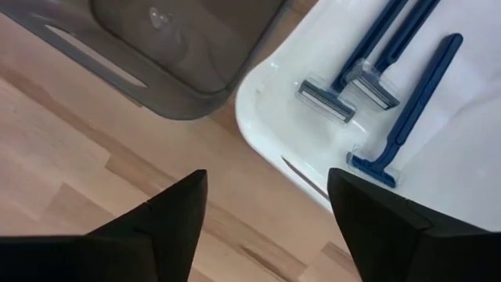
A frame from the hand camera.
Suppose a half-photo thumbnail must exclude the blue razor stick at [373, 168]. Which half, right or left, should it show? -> left
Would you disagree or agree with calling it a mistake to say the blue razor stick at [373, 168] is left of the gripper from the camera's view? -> agree
